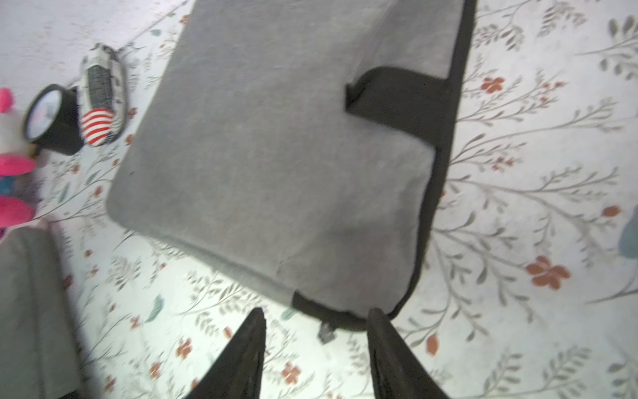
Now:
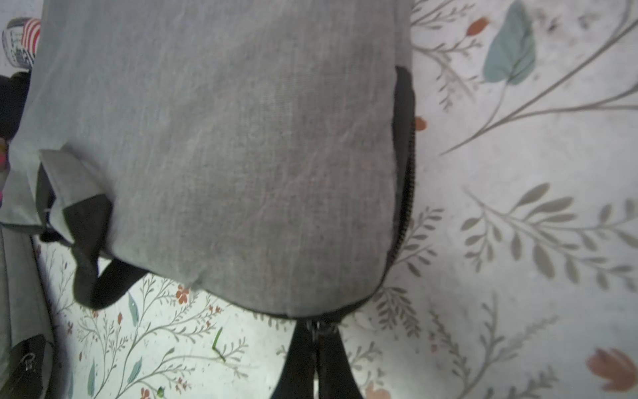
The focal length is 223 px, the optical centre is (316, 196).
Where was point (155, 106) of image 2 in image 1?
[324, 205]
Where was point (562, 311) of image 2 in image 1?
out of view
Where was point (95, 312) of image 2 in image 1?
[155, 371]
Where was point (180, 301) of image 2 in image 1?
[288, 381]
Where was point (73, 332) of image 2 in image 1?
[116, 389]
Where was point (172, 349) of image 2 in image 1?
out of view
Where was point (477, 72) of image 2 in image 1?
[613, 245]
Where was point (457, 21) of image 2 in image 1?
[593, 201]
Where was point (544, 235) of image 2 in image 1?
out of view
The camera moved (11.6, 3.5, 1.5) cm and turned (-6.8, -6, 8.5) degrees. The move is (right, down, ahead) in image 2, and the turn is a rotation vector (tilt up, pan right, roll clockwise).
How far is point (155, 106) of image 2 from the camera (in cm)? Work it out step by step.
Match in image 1: (324, 205)
Lens distortion: small
Corrected for the turn = (324, 205) rotated by (6.8, 6, -8.5) degrees = (347, 175)
Shift in x = 347 - 155 = 192 px
Pixels from centre = 347 - 316 = 31 px
Depth = (focal length * move right - pixels from centre * move ahead) / shift = (223 * 11.6 - 31 * 1.5) / 192 = (2586.8 - 46.5) / 192 = 2540.3 / 192 = 13.2 cm
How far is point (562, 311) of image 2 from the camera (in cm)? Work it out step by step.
Match in image 1: out of view, so can't triangulate
Depth by eye ~ 7.8 cm
